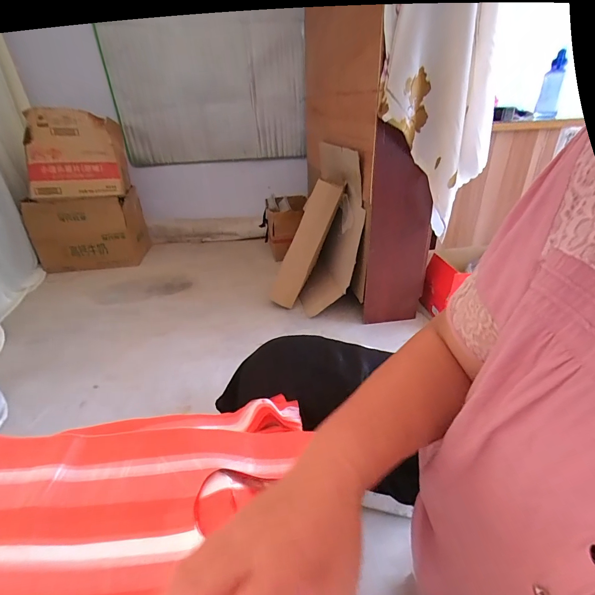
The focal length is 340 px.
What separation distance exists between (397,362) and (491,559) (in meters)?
0.178

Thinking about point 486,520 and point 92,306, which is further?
point 92,306

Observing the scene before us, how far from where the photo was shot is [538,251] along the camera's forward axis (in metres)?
0.251

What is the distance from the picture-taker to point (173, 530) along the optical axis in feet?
1.026

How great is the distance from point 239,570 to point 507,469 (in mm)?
196

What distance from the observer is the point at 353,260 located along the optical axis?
144.1 centimetres

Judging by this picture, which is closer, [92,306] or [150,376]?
[150,376]

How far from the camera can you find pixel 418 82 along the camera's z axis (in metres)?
1.017

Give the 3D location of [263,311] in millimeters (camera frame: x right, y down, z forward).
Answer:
(-167, 69, 1675)

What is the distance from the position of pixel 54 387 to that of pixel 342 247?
1.191 metres

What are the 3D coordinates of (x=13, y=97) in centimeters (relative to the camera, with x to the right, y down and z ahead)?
(-151.3, -106.5, 182.5)

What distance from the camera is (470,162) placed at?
106.5 centimetres

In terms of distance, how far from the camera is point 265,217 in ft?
7.068

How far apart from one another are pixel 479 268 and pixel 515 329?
0.295ft

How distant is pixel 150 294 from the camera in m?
1.825

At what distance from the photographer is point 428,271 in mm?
1519

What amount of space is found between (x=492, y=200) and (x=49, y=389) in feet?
6.109

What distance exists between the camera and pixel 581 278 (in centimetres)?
20.6

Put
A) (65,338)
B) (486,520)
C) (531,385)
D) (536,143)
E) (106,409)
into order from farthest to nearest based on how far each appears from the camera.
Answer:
(65,338) > (536,143) > (106,409) > (486,520) > (531,385)

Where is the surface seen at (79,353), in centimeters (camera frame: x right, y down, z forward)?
(-88.1, 22.5, 138.4)

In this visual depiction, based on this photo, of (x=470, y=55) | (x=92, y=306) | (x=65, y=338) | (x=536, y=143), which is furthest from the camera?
(x=92, y=306)

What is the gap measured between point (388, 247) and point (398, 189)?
0.238 metres

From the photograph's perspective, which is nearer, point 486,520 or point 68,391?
point 486,520
